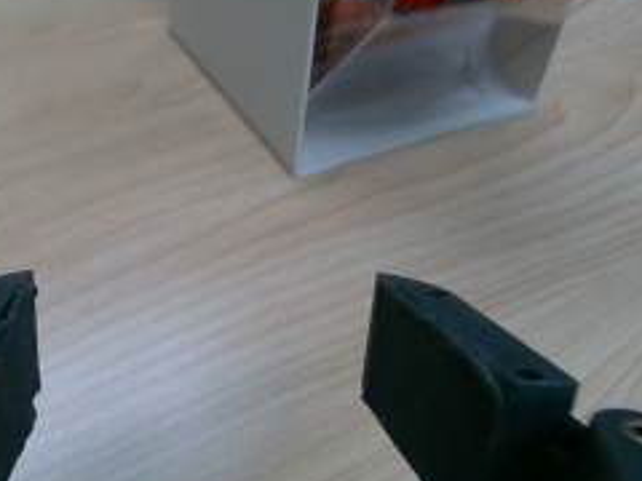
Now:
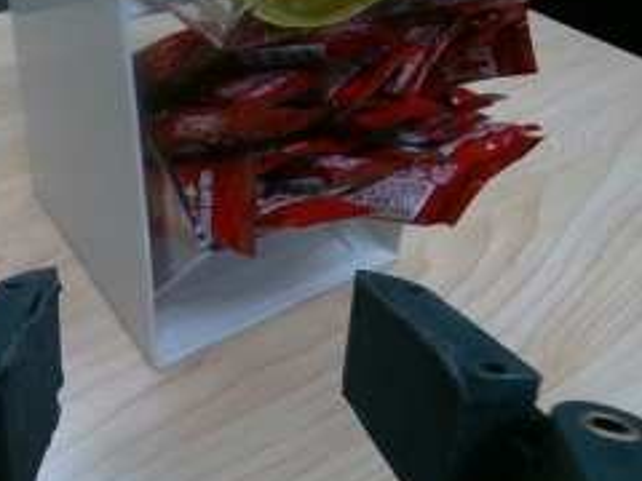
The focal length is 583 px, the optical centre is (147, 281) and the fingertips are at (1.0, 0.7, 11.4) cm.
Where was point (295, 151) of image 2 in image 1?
out of view
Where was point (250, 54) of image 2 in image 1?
out of view
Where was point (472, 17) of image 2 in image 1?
out of view
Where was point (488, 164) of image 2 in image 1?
out of view
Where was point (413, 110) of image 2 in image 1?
out of view
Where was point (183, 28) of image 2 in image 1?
out of view
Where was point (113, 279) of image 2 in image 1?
[255, 99]
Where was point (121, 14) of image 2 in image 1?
out of view
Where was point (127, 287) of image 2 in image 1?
[270, 105]
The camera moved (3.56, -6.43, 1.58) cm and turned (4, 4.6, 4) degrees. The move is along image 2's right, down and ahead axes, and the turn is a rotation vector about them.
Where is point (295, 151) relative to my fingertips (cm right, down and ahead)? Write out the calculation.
Match in image 1: out of view, so can't triangulate
Depth by eye ≈ 16.5 cm
Right of the camera = (x − centre x) × depth ÷ focal length = (295 − 147) × 16.5 ÷ 583 = 4.2 cm
Down from the camera = (y − centre y) × depth ÷ focal length = (151 − 281) × 16.5 ÷ 583 = -3.7 cm
From the fingertips = (right, down, depth) − fingertips = (4.2, -3.7, 16.5) − (1.0, 0.7, 11.4) = (3.2, -4.4, 5.1) cm
Between the fingers? no
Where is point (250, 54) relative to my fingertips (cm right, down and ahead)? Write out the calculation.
Match in image 1: out of view, so can't triangulate
Depth by eye ≈ 16.5 cm
Right of the camera = (x − centre x) × depth ÷ focal length = (250 − 147) × 16.5 ÷ 583 = 2.9 cm
Down from the camera = (y − centre y) × depth ÷ focal length = (54 − 281) × 16.5 ÷ 583 = -6.4 cm
From the fingertips = (right, down, depth) − fingertips = (2.9, -6.4, 16.5) − (1.0, 0.7, 11.4) = (1.9, -7.1, 5.1) cm
Between the fingers? no
